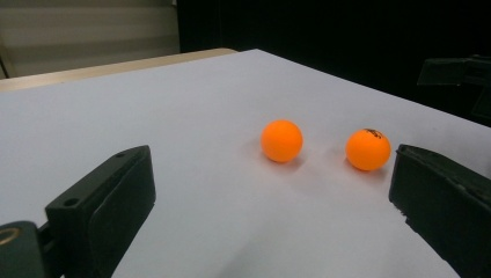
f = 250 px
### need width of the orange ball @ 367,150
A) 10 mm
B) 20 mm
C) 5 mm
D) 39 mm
D) 39 mm

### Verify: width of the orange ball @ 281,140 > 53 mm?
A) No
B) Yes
A) No

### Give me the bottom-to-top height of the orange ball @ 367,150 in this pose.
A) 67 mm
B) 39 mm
B) 39 mm

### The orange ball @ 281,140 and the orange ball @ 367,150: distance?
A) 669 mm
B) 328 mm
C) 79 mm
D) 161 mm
C) 79 mm

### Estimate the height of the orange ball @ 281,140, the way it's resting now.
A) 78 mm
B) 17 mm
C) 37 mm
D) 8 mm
C) 37 mm

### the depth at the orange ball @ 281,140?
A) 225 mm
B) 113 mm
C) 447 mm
A) 225 mm

